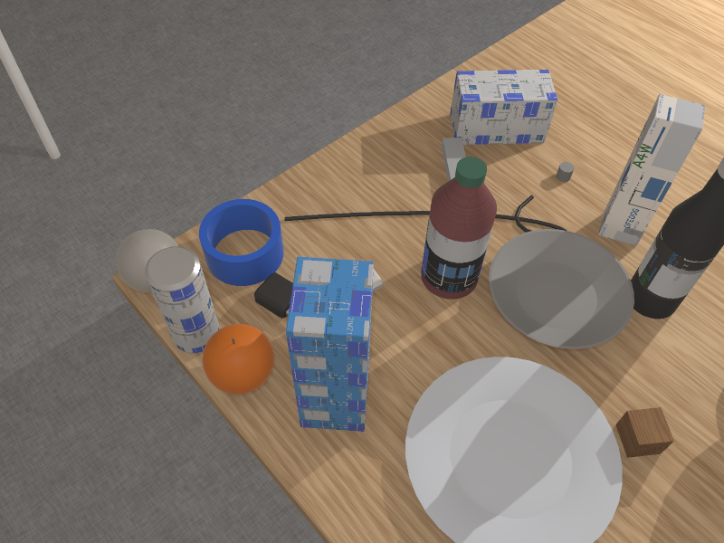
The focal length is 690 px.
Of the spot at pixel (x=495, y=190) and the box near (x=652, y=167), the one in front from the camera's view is the box near (x=652, y=167).
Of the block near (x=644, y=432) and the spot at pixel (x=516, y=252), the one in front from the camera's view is the block near (x=644, y=432).
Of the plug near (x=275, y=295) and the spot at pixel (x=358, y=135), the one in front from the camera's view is the plug near (x=275, y=295).
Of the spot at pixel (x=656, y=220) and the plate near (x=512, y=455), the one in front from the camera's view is the plate near (x=512, y=455).
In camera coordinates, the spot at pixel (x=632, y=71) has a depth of 105.1 cm.
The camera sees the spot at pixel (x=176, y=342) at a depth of 74.9 cm.
